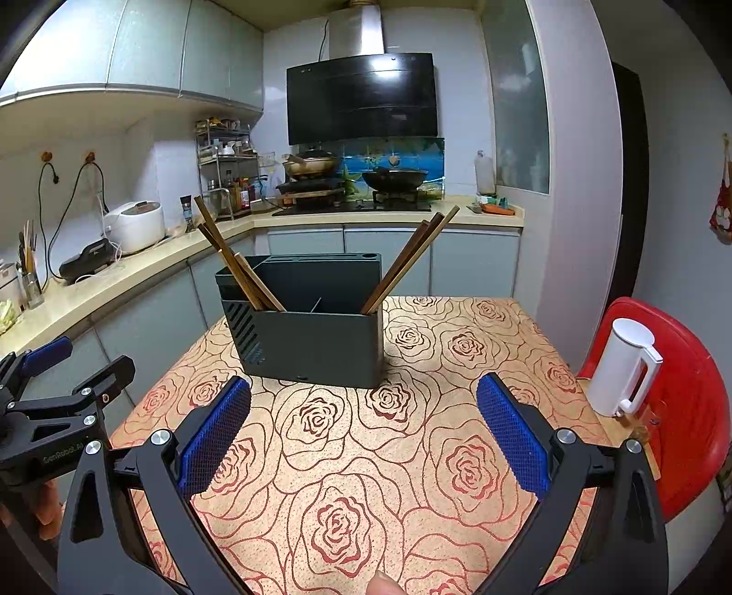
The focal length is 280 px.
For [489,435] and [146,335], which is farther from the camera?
[146,335]

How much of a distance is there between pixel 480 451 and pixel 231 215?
146.2cm

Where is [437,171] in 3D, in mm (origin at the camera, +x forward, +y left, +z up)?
(1471, -421, 739)

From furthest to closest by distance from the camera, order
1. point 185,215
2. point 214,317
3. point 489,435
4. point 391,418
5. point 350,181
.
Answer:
1. point 350,181
2. point 185,215
3. point 214,317
4. point 391,418
5. point 489,435

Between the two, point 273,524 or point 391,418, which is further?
point 391,418

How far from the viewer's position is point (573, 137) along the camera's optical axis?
586mm

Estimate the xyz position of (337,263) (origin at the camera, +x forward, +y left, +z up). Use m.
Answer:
(0.338, 0.032, 0.044)

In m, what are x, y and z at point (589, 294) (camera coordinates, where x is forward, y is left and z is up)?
(0.784, -0.821, 0.019)

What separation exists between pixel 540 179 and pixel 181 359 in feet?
3.800

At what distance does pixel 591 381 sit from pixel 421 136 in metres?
1.365

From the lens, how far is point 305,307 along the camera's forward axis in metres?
0.371

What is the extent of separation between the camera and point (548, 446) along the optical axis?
60 mm

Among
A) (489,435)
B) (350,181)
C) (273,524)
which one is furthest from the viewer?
(350,181)

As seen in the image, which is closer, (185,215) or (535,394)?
(535,394)

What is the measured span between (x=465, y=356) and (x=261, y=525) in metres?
0.359

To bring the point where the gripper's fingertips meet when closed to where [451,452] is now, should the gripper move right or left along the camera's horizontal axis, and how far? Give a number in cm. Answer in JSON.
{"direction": "right", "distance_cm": 9.2}

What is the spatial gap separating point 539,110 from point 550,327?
79.4 centimetres

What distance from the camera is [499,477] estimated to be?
21.9cm

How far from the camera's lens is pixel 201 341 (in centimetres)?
48.0

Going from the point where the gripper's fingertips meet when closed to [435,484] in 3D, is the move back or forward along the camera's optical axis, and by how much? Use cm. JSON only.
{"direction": "forward", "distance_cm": 9.6}

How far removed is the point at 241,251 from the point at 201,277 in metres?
0.291

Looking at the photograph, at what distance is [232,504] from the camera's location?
7.88 inches

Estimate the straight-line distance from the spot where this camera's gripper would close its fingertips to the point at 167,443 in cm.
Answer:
9.1

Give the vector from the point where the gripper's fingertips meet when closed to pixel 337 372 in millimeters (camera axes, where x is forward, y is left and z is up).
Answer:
(229, 35, -57)

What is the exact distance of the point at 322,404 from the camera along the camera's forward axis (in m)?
0.338

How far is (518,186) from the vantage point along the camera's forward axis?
41.16 inches

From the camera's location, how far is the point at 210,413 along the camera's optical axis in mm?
79
